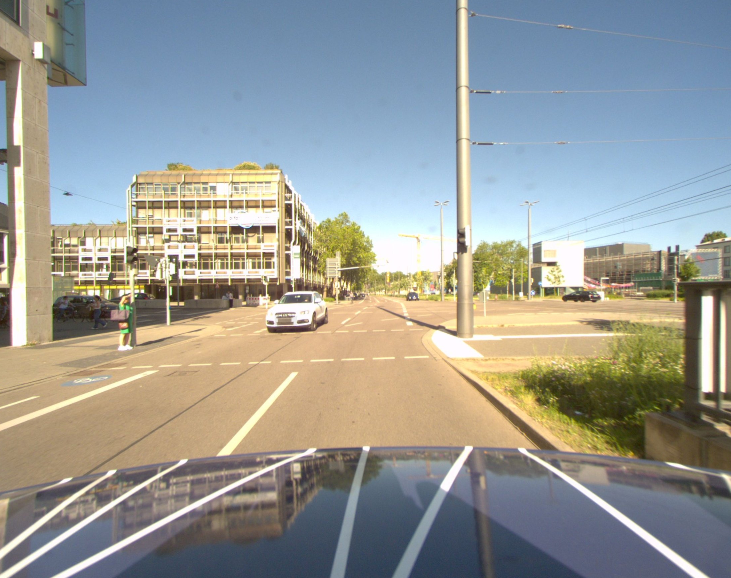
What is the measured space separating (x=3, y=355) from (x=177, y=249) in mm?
43138

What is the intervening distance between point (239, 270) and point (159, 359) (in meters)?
41.2

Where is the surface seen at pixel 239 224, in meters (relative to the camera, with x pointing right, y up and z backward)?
(-19.32, 9.77, -46.88)

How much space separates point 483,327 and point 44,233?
1580 centimetres

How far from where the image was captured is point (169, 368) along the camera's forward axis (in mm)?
7345

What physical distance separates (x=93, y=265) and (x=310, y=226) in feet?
128

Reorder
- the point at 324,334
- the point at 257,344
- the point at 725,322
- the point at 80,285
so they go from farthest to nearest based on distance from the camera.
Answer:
the point at 80,285 > the point at 324,334 > the point at 257,344 > the point at 725,322

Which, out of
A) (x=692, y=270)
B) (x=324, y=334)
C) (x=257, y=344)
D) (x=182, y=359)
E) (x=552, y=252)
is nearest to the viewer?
(x=182, y=359)

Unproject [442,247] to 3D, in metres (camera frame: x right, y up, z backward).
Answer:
(11.24, 6.03, -44.37)

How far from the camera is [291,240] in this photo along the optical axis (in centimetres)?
5247

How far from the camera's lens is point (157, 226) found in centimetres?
4820

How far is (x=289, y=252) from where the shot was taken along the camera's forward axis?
48862 millimetres

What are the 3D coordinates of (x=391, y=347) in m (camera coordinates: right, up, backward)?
(0.73, -1.65, -8.52)

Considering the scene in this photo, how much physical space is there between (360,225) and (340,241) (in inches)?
295

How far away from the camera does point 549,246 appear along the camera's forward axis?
7180cm

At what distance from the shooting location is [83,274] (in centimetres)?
5066

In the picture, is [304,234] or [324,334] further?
[304,234]

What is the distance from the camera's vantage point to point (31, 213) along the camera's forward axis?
10107 mm

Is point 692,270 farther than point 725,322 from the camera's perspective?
Yes

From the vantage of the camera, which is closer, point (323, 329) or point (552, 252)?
point (323, 329)

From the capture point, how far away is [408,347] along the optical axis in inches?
335

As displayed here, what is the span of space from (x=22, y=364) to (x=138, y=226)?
48.5 meters

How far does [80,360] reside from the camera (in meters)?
8.36
